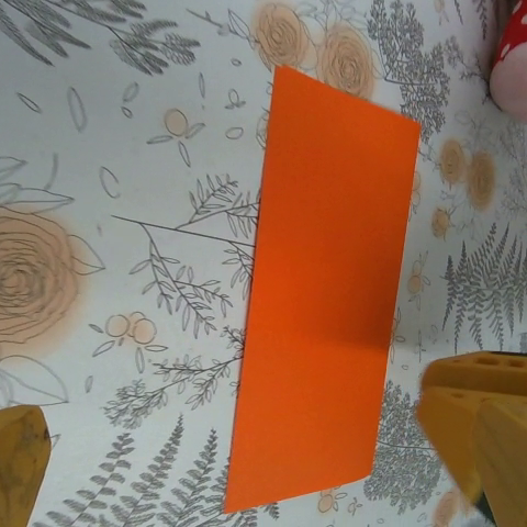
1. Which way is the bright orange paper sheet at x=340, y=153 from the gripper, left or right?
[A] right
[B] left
[A] right
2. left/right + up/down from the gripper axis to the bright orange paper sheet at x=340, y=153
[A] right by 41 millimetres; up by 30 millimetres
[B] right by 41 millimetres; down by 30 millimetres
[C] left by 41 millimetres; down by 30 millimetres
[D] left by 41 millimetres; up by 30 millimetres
[A] right by 41 millimetres; up by 30 millimetres
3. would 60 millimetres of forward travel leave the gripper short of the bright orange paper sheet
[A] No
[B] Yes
[B] Yes
